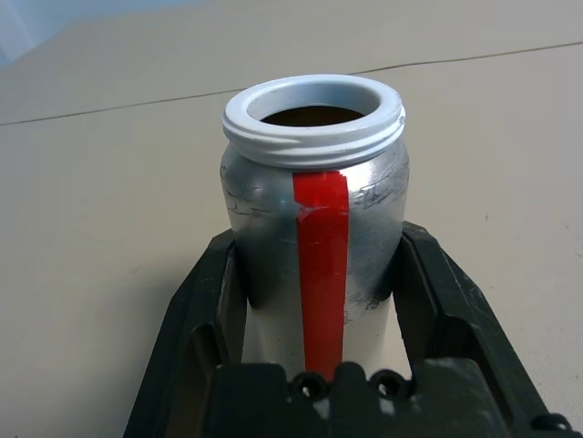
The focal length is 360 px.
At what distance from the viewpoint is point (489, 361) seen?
2.58 inches

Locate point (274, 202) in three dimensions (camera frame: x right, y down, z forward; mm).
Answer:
(-4, -4, 82)

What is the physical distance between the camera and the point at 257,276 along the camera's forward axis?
0.325ft

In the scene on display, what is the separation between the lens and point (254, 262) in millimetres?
97

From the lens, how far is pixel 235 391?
0.197 ft

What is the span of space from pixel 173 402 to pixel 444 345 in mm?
57

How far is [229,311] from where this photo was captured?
88 millimetres

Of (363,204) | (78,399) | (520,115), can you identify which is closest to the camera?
(363,204)

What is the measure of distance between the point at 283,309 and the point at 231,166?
4.2 cm

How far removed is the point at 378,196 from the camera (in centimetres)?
8.3

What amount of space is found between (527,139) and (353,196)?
225 mm

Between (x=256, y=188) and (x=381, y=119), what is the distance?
32 mm

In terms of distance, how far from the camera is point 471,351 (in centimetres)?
7.1

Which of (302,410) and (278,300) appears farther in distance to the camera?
(278,300)

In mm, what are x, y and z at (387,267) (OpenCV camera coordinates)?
(26, 13, 99)

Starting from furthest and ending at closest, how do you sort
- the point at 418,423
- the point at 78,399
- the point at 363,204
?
the point at 78,399, the point at 363,204, the point at 418,423

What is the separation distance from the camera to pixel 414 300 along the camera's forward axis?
90 mm

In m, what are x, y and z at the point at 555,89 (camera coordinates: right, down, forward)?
(0.211, -0.106, 0.288)

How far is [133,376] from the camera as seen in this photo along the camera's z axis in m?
0.161

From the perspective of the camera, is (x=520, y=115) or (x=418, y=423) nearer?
(x=418, y=423)

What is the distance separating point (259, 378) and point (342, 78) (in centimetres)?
8.0

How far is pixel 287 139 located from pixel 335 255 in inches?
1.18

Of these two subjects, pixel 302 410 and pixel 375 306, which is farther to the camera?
pixel 375 306
